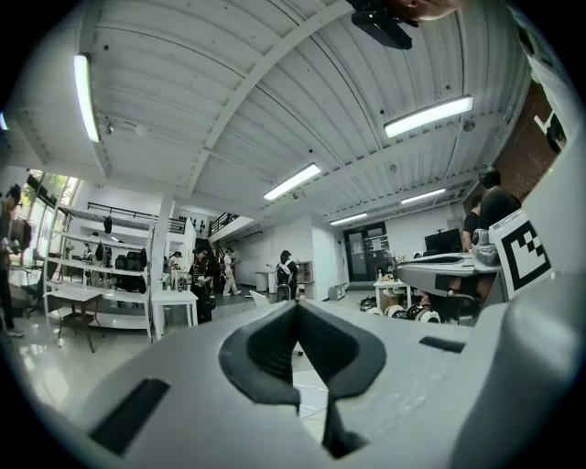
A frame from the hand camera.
In the real scene, pixel column 175, row 239 and pixel column 420, row 216 are separated by 40 ft, point to point.
In the real scene, pixel column 301, row 232 and pixel column 363, row 138 are separated by 11 ft, point to point.
In the real scene, pixel column 352, row 252 and pixel column 386, row 167 are separated by 14 ft, point to point.
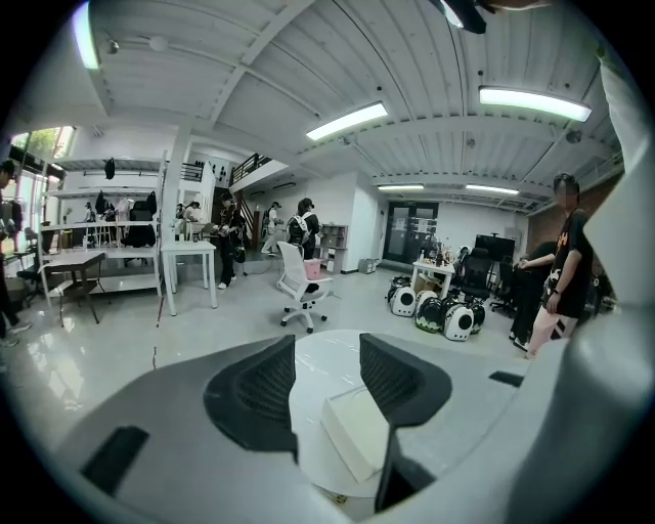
In the real scene, pixel column 359, row 167 and pixel column 254, row 284 are separated by 13 ft, point to point.
In the real scene, pixel column 372, row 315 and pixel column 333, row 236 are separated by 9 ft, point to point.
In the real scene, pixel column 357, row 176 and pixel column 435, row 269 are separated by 11 ft, point to point.
